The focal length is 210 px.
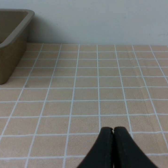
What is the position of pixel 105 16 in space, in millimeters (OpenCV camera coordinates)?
(54, -173, 542)

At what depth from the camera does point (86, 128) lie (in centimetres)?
32.8

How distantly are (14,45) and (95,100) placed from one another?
0.643ft

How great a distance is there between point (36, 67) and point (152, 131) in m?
0.291

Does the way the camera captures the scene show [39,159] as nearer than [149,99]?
Yes

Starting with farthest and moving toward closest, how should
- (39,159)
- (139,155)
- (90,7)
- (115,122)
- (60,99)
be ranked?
(90,7), (60,99), (115,122), (39,159), (139,155)

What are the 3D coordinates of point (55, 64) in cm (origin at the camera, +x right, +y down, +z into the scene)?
(-6.4, -4.5, 49.4)

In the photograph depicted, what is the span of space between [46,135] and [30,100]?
0.092 m

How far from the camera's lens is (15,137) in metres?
0.321

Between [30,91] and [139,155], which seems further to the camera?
[30,91]

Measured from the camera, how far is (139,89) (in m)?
0.408

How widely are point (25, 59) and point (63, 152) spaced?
288 millimetres

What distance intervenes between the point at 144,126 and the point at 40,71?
0.256 meters

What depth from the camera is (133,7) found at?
20.58 inches

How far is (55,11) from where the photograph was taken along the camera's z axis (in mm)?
548

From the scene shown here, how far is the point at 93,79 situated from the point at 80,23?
0.191 m

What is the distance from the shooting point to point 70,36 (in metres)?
0.582

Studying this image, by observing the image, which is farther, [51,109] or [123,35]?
[123,35]

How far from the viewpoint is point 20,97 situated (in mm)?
400

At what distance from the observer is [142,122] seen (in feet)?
1.090

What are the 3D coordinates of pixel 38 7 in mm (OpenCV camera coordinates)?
(-111, -189, 545)

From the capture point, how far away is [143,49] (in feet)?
1.806

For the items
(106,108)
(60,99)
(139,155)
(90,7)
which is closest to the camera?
(139,155)
